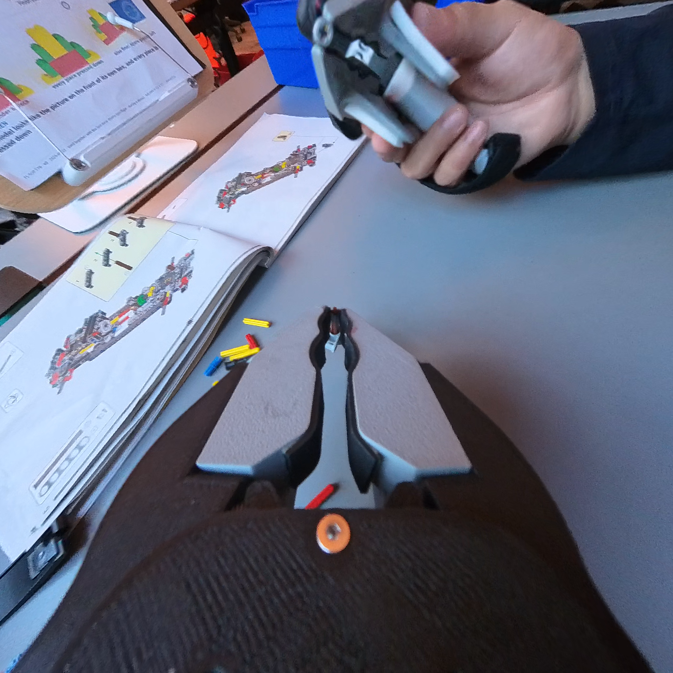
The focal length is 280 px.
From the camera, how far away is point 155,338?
22.1 centimetres

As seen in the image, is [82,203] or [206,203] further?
[82,203]

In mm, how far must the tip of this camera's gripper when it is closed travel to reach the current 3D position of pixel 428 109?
152

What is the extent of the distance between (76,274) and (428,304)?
1.110 ft

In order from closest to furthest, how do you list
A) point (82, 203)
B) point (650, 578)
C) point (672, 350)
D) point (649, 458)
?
point (650, 578)
point (649, 458)
point (672, 350)
point (82, 203)

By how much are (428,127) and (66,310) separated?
0.35 m

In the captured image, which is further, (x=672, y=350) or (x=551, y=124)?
(x=551, y=124)

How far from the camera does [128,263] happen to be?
27.9 cm

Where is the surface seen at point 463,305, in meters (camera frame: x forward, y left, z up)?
(0.201, -0.090, 0.022)

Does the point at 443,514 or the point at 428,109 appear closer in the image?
the point at 443,514

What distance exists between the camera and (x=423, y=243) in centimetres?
23.9

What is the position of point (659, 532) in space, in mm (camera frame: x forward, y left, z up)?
(122, -140, -85)

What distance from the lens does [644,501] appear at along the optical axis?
12.8 cm

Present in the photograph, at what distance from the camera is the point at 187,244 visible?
27.7cm

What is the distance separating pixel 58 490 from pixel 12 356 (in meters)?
0.16

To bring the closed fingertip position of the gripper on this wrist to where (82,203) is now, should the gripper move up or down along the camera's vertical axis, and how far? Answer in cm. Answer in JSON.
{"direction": "up", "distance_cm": 17.9}

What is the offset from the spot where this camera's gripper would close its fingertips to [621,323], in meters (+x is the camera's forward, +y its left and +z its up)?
(0.019, -0.174, -0.007)

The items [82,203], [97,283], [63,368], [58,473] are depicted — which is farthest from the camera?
[82,203]

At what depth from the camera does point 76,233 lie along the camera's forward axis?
37.4cm

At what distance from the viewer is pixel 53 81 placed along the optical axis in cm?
28.9

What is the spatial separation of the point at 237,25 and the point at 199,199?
5165 millimetres

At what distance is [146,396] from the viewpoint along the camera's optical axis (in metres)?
0.20

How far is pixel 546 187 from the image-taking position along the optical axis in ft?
0.80

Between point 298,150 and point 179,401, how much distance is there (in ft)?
1.09

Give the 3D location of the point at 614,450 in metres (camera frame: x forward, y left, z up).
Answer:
(0.140, -0.138, -0.057)

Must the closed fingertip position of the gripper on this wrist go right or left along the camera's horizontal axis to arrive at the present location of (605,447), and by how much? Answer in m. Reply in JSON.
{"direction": "right", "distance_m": 0.135}

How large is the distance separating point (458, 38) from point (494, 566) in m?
0.24
